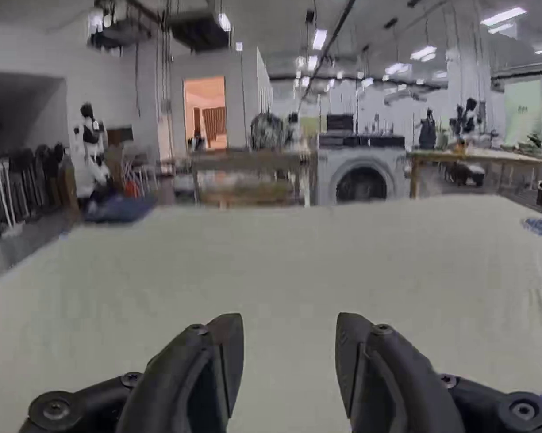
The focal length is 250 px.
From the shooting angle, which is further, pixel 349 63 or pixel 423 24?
pixel 349 63

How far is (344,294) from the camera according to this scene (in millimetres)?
468

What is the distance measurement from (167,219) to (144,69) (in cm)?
615.7

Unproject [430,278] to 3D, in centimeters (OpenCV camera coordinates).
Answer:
(34.9, 14.1, 47.5)

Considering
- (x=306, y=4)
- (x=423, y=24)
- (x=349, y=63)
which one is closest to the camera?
(x=423, y=24)

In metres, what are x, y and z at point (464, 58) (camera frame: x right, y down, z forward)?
(5.050, -4.130, 4.421)

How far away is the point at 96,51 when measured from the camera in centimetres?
387.6

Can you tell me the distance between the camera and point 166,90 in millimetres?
5697

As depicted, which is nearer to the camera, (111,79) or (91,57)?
(91,57)

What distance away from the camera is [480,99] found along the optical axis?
4.625 meters

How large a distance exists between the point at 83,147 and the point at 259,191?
9.479 feet

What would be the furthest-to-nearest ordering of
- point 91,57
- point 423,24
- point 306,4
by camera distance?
point 306,4 → point 423,24 → point 91,57

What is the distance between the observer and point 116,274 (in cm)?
53.6

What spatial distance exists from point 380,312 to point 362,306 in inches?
1.37

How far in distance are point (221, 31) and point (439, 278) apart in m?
6.381

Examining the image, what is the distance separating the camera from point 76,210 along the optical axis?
128.87 inches

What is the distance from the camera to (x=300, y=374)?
0.997 feet

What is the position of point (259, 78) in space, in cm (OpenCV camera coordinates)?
(-34.6, -368.7, 608.2)

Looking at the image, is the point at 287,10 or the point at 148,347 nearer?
the point at 148,347

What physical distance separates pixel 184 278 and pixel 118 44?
22.279 feet

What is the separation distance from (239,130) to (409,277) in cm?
632.6

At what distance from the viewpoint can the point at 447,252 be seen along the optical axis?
0.559 meters

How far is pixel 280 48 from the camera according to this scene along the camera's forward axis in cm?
743.5
